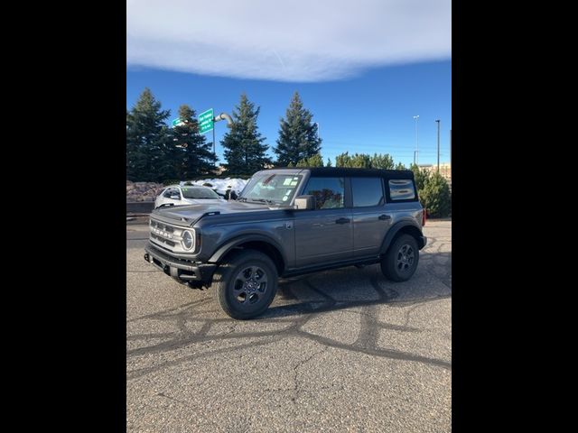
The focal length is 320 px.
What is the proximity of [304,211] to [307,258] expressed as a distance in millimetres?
652

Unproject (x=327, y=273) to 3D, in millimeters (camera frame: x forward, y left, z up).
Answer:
(6281, -747, -1116)

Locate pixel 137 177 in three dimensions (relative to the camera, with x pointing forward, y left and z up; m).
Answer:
(25.42, 11.92, 3.09)

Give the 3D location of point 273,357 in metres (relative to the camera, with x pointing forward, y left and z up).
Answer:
(3.05, 0.15, -1.34)

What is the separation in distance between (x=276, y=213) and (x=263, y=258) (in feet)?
2.04

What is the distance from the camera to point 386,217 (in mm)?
5355

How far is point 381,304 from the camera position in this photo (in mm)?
4539

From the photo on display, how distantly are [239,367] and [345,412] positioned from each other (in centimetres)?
104

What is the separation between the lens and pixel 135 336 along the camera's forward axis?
3.53 metres

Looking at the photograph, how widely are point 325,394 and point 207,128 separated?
22.9 m

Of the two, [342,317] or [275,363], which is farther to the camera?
[342,317]

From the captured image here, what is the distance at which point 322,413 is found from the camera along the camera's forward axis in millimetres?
2252

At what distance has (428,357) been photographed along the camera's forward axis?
3.06 m

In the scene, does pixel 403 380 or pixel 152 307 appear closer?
pixel 403 380

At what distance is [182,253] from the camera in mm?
3822

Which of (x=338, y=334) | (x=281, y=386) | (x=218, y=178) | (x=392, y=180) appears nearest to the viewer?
(x=281, y=386)

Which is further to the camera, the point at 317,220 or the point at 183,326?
the point at 317,220

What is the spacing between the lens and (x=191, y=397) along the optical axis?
2449mm

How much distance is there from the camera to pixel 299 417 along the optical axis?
7.26 feet

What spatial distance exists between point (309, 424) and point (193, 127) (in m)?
27.2

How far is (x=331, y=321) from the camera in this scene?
390 centimetres

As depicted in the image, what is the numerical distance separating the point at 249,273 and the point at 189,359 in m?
1.22

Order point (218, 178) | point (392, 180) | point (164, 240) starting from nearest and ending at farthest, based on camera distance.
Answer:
point (164, 240), point (392, 180), point (218, 178)
